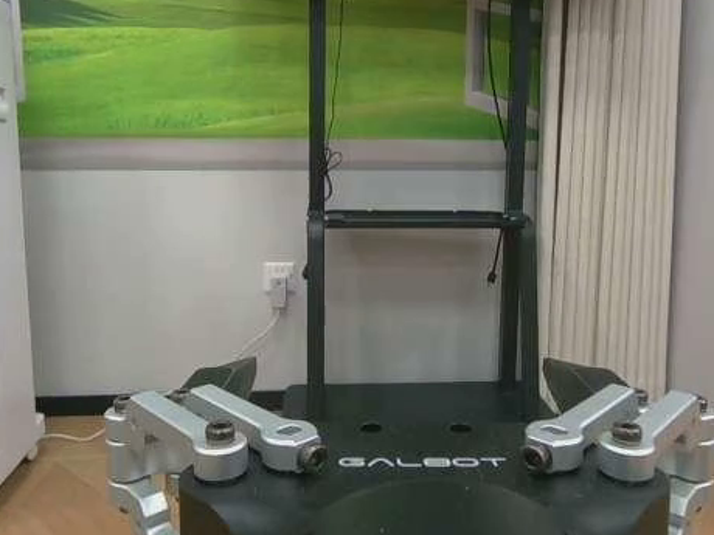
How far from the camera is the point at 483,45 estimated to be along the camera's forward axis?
1.600 meters

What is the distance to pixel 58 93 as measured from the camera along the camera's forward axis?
1.541 metres

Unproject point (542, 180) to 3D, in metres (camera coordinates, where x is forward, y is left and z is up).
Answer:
(1.566, -0.486, 0.228)

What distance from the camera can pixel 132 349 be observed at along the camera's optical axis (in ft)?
5.549

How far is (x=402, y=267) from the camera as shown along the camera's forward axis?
5.596 ft

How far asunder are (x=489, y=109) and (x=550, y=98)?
0.174 metres

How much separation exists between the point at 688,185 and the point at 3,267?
1.640 meters

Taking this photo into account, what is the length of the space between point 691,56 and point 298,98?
3.365 ft

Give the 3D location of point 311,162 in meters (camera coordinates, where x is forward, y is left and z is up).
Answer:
(1.513, 0.114, 0.265)

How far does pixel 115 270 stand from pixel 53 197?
24.6cm

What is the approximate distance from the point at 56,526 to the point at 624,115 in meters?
1.592

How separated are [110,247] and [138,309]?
0.184 meters

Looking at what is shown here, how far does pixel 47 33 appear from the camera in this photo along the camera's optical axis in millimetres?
1510

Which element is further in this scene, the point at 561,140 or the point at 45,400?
the point at 45,400

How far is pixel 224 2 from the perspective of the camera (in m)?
1.528

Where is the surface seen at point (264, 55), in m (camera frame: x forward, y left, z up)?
(1.562, 0.241, 0.557)

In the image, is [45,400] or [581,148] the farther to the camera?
[45,400]

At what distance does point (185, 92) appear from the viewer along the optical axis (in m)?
1.565

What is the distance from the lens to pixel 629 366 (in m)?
1.643

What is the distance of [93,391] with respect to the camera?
1705mm
